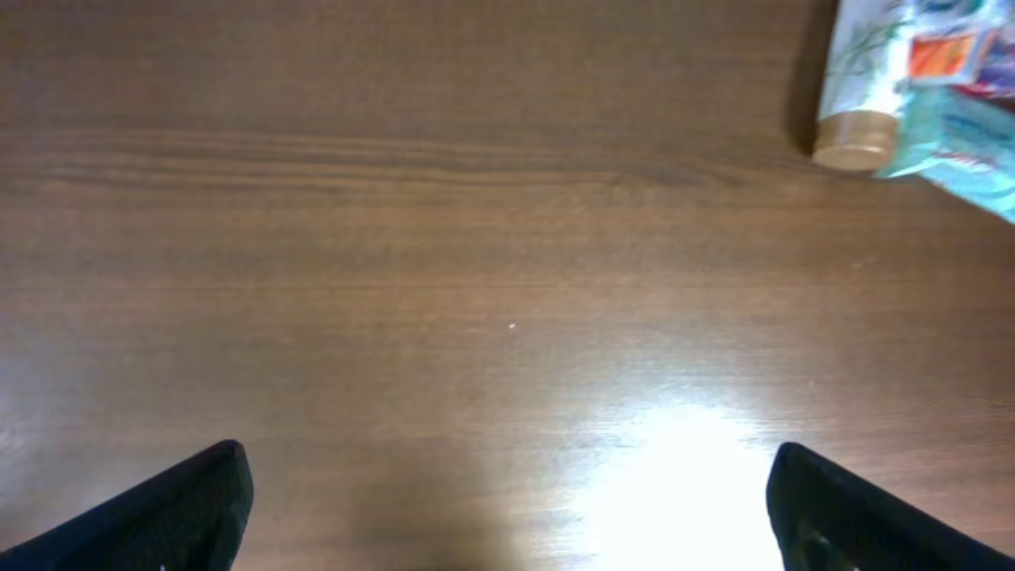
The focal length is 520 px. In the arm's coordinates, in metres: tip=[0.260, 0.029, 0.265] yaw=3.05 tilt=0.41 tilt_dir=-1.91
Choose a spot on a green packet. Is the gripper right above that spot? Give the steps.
Green packet: at (957, 134)
Going straight down, the gripper lands at: (464, 319)
Offset right in the image ≈ 0.346 m
Offset up in the image ≈ 0.132 m
Image right, in the arm's axes = (cos(yaw), sin(yaw)) = (cos(3.05), sin(3.05)) = (-0.996, 0.091)
Image up, in the arm's axes = (-sin(yaw), cos(yaw)) = (-0.091, -0.996)
Move = offset right × image right + offset up × image up = 0.346 × (-0.996, 0.091) + 0.132 × (-0.091, -0.996) = (-0.357, -0.100) m
Goal = tip + move = (0.260, 0.029) + (-0.357, -0.100) = (-0.097, -0.071) m
Distance to move = √((-0.357)² + (-0.100)²) = 0.371 m
Lined up (within 0.02 m)? 0.371 ≥ 0.02, so no
